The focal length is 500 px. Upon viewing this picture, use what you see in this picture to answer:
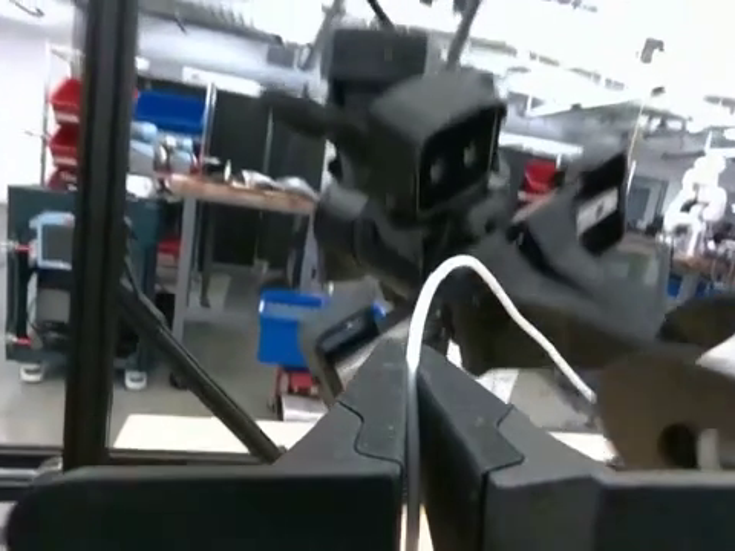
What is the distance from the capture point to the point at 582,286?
0.183 meters

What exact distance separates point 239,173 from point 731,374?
244.0 centimetres

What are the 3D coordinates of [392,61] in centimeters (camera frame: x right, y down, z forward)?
(1.3, -11.1, 25.7)

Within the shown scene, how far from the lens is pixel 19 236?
201.9 centimetres

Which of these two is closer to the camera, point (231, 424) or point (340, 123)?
point (340, 123)

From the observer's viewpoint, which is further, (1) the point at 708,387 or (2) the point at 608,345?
(2) the point at 608,345

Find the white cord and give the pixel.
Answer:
(415, 351)

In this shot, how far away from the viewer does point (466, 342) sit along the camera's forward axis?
0.207m

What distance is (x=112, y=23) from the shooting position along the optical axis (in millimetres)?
415

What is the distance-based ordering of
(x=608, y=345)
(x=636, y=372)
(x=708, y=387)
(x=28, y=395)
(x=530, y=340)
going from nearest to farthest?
(x=708, y=387)
(x=636, y=372)
(x=608, y=345)
(x=530, y=340)
(x=28, y=395)

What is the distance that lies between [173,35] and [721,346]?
5.062m

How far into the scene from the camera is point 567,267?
188 mm

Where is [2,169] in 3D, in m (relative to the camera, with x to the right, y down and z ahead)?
(-3.471, -1.012, 4.626)

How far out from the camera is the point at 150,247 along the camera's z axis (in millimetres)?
2149

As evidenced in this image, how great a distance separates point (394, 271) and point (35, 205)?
2.258 meters

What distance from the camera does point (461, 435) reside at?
66 mm

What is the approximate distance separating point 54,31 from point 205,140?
211.6 cm

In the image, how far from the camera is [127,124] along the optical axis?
445mm
